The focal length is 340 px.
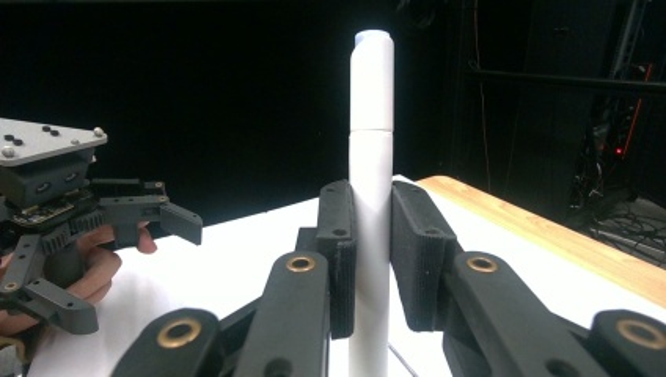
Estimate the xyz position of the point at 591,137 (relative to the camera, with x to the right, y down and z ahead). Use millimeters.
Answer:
(1187, -234, 1554)

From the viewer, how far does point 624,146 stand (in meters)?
1.651

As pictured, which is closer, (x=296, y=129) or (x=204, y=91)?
(x=204, y=91)

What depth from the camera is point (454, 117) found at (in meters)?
1.331

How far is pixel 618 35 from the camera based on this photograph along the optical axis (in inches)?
61.06

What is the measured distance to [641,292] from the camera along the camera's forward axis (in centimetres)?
33.7

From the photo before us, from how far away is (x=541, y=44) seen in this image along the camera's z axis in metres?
1.213

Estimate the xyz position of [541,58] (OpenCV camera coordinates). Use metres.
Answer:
(0.756, -0.470, 1.229)

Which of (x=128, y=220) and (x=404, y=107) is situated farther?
(x=404, y=107)

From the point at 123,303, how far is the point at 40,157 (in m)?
0.188

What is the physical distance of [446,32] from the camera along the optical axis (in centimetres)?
127.6

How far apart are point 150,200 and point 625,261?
19.94 inches

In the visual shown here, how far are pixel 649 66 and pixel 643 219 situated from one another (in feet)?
2.403

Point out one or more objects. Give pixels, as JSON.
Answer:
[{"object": "pen", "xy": [371, 204]}]

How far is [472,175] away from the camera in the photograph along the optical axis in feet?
5.015

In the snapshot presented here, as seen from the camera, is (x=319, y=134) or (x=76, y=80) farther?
(x=319, y=134)

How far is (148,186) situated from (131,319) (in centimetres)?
13.6

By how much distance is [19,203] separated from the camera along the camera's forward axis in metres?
0.222
